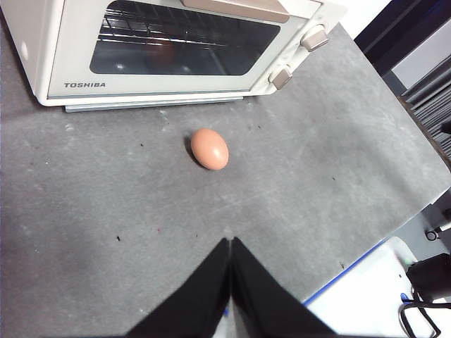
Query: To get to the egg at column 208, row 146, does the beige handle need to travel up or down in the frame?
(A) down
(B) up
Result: (A) down
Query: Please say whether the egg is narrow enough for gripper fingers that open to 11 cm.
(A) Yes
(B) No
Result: (A) Yes
